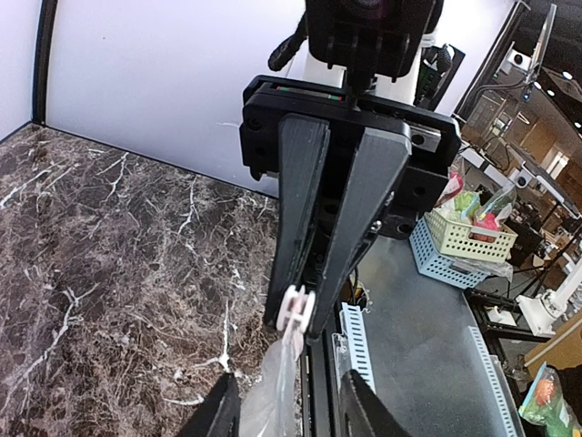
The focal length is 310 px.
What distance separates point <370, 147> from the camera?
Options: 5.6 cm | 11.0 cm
11.0 cm
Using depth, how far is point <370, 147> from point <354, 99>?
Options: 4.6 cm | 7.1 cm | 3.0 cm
3.0 cm
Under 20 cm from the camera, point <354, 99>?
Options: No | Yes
Yes
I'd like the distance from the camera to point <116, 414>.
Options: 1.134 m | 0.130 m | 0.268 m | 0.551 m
0.268 m
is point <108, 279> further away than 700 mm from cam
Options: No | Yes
No
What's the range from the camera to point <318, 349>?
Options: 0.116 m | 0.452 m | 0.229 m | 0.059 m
0.452 m
